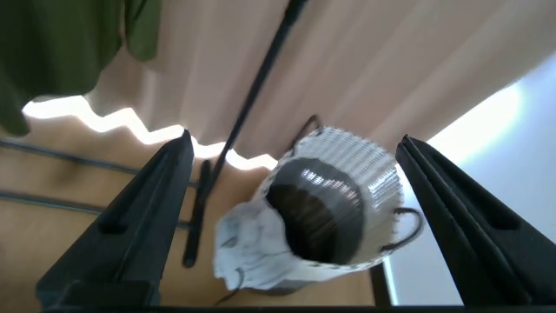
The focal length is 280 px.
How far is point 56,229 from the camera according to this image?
72.5cm

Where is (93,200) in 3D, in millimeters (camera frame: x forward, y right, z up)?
(795, -523, -123)

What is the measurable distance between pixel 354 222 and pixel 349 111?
0.36m

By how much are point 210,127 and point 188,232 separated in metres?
0.40

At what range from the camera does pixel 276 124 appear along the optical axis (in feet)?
3.23

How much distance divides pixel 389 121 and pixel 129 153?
86.8 centimetres

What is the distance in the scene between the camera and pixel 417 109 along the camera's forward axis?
91.2 cm

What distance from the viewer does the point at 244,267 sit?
0.50m

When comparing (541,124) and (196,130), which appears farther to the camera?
(196,130)

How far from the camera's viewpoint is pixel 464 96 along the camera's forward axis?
85.3cm

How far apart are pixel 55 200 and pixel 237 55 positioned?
0.65 m

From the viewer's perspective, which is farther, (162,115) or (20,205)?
(162,115)

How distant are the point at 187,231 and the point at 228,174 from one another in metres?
0.27

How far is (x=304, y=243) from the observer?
1052mm

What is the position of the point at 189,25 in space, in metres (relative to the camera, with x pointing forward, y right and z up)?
(0.753, -0.234, 0.354)

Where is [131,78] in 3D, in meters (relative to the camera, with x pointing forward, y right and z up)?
(0.885, -0.460, 0.248)

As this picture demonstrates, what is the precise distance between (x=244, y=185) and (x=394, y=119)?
58.1 cm

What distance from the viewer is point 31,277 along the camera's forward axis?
66.3 cm

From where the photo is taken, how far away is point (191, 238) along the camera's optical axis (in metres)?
0.86

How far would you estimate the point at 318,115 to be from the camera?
93.5cm
